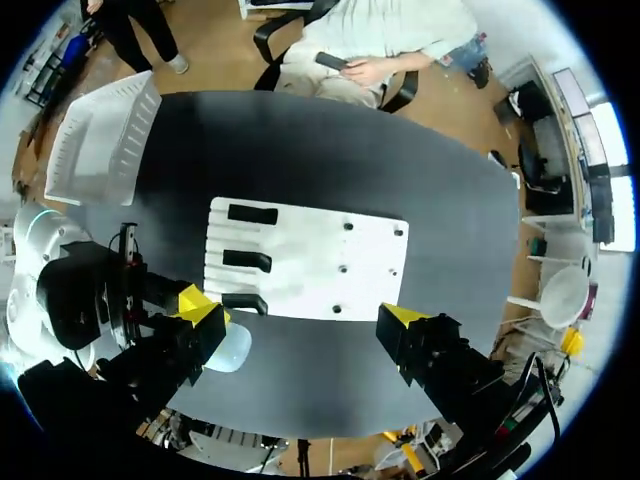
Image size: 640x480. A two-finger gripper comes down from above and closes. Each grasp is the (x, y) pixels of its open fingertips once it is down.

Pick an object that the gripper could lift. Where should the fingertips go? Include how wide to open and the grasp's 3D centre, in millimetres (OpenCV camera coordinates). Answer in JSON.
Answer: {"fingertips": [[252, 230], [257, 200]], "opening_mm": 42, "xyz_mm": [-73, -24, 283]}

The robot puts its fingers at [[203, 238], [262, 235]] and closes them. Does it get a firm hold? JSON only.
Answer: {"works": false, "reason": "misses"}

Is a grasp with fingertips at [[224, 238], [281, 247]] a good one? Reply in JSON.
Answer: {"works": false, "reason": "slips"}

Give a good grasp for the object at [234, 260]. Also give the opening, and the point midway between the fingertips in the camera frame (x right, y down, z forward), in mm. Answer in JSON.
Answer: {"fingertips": [[247, 273], [251, 243]], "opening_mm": 42, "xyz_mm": [-81, 35, 282]}

